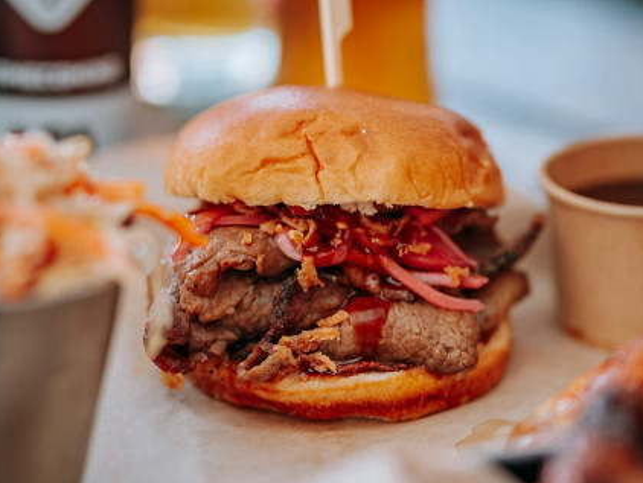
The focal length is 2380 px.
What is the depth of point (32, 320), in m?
0.537
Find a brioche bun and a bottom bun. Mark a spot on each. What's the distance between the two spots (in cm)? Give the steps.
Brioche bun: at (332, 151), depth ≈ 66.5 cm
Bottom bun: at (360, 386), depth ≈ 66.0 cm
Difference across the image ≈ 6.6 cm
Depth difference = 66.5 - 66.0 = 0.5 cm
Total distance = sqrt(difference across the image^2 + depth difference^2) = sqrt(6.6^2 + 0.5^2) = 6.6 cm
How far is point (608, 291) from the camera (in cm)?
70.6
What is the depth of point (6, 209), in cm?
54.2
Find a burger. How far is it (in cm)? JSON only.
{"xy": [337, 258], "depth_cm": 67.1}
